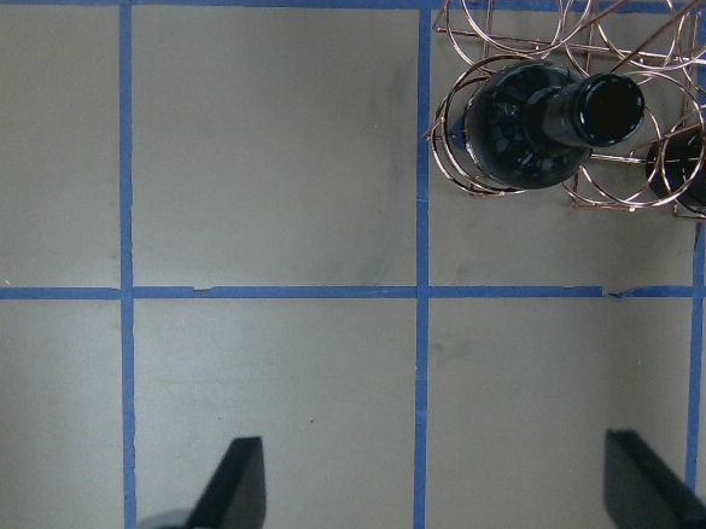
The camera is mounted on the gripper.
Measured left/right from the fingertips, the bottle at (529, 127) sits 2.2 inches to the right.
Along the gripper's pointing direction, the bottle at (529, 127) lies ahead of the fingertips by 5.0 inches.
